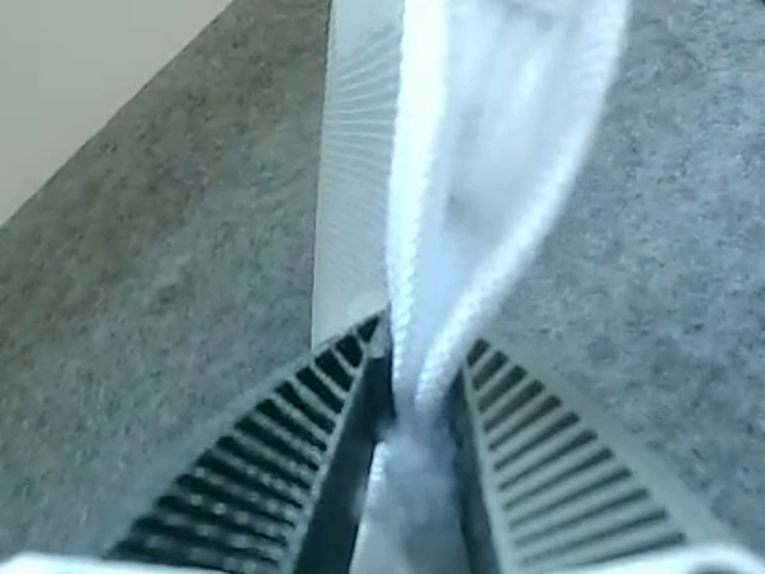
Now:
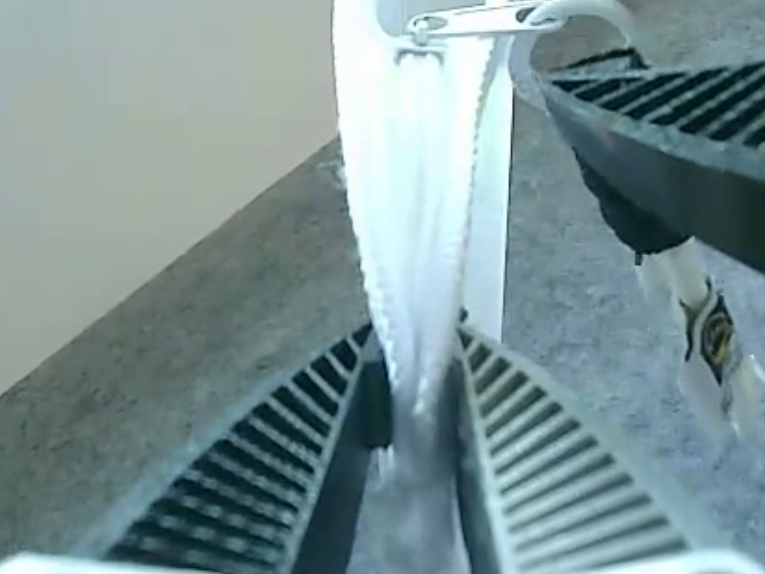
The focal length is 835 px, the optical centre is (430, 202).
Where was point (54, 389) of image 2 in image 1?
out of view
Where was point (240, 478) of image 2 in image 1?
on the gripper
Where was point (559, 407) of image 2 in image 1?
on the gripper
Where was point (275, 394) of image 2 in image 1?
on the gripper
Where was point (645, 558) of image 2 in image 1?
on the gripper
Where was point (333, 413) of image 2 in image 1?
on the gripper
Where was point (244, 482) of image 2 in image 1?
on the gripper
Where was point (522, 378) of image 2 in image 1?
on the gripper
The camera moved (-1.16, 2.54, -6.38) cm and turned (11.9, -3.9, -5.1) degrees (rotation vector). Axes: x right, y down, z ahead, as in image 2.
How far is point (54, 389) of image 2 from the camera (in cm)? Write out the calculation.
Match in image 1: out of view, so can't triangulate
Estimated depth ~ 46.4 cm
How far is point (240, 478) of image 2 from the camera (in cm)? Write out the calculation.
Match in image 1: it moves with the camera, so can't triangulate
Estimated depth ~ 9.5 cm
